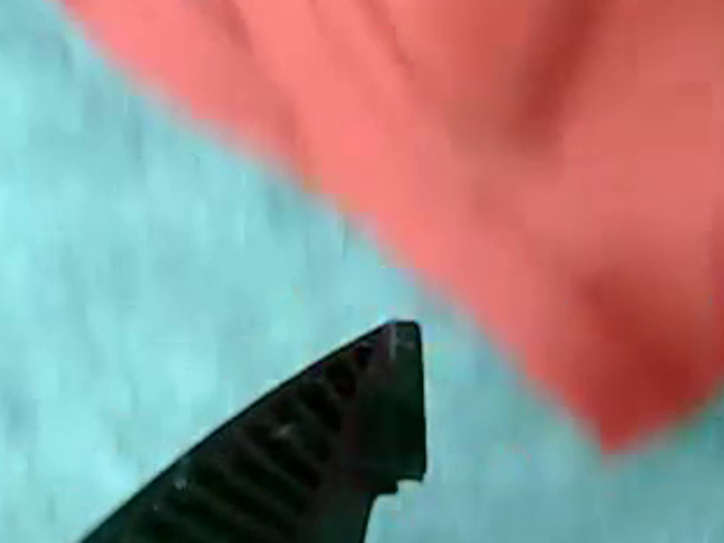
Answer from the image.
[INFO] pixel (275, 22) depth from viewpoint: 6.2 in
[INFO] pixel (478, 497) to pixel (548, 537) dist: 0.7 in
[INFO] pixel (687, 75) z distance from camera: 6.1 in
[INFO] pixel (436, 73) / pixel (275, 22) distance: 1.0 in
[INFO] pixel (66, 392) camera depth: 8.0 in
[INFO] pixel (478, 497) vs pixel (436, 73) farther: pixel (478, 497)
